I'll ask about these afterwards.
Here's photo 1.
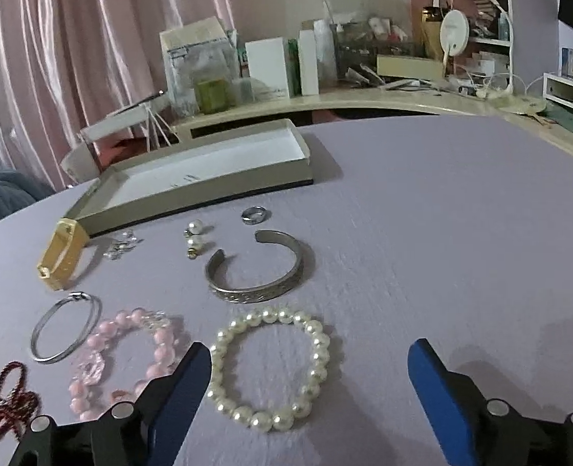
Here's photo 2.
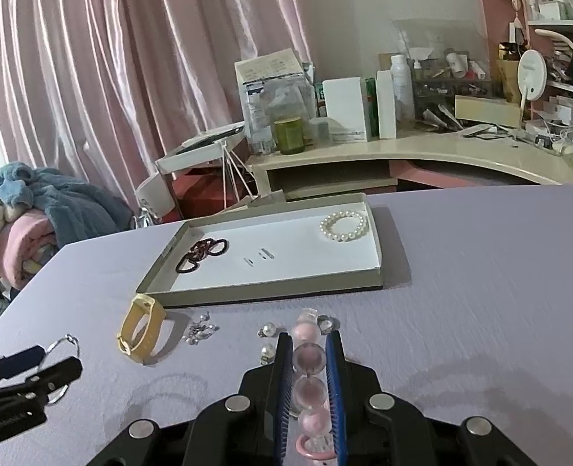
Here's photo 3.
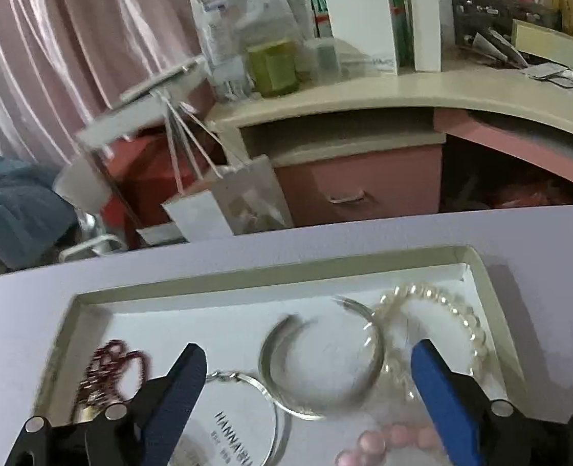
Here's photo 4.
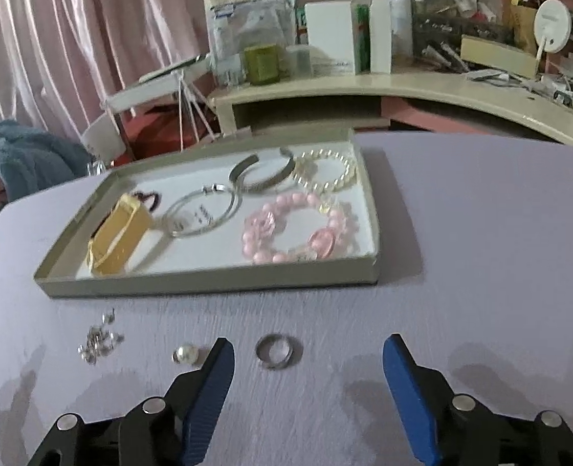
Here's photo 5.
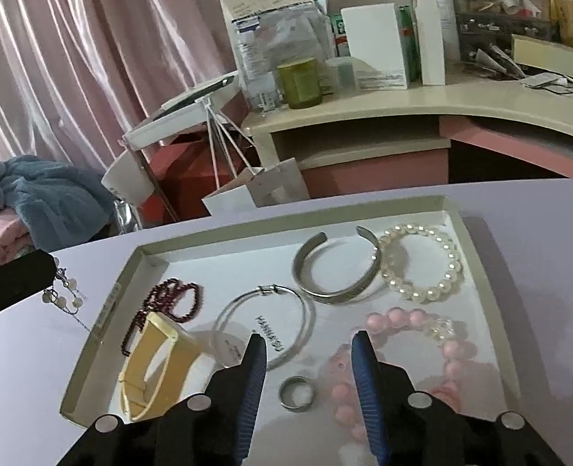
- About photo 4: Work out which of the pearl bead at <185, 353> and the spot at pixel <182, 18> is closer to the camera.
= pearl bead at <185, 353>
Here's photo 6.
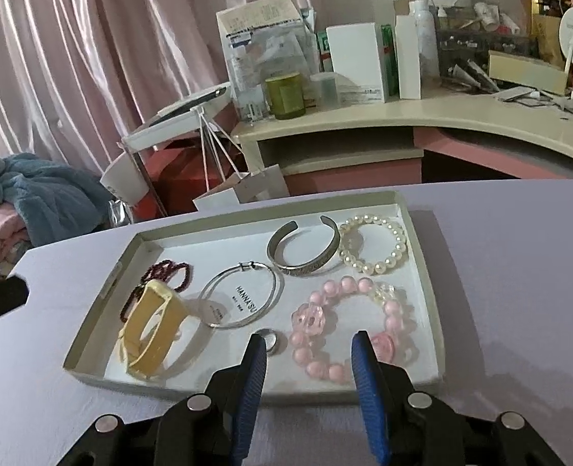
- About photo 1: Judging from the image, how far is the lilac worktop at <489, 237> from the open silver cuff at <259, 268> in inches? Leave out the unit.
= 7
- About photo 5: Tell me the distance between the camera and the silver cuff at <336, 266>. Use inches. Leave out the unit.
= 9
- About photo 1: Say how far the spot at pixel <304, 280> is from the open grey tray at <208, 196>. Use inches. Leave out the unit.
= 6
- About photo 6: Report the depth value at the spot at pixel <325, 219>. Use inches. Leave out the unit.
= 11
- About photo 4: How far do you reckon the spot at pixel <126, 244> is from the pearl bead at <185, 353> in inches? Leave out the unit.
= 5
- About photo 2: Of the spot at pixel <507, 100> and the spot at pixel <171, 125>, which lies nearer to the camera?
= spot at pixel <507, 100>
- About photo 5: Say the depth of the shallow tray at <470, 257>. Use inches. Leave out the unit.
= 7
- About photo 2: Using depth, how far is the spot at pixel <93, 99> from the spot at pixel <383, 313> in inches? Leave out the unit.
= 54
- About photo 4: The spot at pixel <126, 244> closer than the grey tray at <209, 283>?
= no
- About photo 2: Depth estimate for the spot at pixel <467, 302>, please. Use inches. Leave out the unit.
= 10
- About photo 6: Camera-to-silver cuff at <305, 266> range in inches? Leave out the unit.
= 10
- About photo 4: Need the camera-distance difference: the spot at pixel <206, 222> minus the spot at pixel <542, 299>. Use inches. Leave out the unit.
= 5
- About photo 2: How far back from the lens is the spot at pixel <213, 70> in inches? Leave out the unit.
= 40
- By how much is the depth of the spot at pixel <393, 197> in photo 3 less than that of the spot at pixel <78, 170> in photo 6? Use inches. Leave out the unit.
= 17
